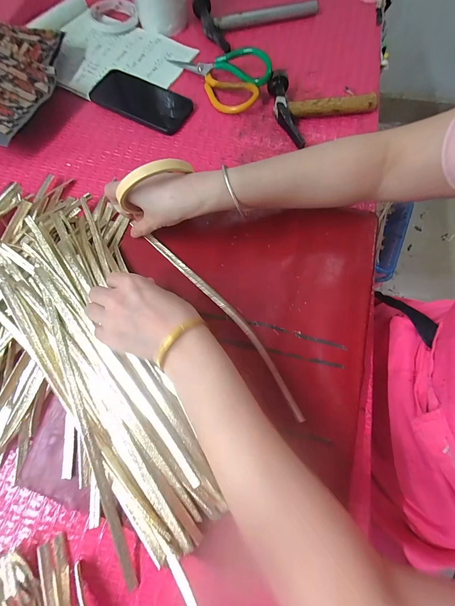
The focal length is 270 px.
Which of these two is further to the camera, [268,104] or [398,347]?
[268,104]

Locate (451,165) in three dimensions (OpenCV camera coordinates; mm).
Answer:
(181, -112, 218)

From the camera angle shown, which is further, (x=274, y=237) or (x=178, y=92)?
(x=178, y=92)

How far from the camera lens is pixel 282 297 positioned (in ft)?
1.018

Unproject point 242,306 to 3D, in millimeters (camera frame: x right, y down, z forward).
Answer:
(17, 4, 306)

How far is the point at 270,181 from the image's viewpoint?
26.5 centimetres

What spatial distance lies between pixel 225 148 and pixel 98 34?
14.28 inches

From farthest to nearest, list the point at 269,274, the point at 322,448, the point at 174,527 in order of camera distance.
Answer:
the point at 269,274 → the point at 322,448 → the point at 174,527

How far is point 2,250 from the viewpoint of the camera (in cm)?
31.5

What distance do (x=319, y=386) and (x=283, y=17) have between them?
2.124ft

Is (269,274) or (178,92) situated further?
(178,92)

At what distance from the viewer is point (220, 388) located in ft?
0.664

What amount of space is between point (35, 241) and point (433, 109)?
6.683 ft

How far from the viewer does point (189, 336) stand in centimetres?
20.9

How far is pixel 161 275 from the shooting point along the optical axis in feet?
1.064

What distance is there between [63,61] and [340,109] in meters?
0.501

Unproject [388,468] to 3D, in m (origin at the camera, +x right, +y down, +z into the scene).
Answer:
(0.201, 0.208, 0.336)

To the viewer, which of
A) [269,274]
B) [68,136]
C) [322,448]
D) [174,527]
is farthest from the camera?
[68,136]

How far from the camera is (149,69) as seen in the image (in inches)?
18.69

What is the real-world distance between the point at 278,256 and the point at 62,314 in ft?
0.827

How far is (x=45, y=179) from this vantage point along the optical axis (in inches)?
15.49

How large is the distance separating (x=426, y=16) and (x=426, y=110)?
711 mm

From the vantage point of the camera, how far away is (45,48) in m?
0.435
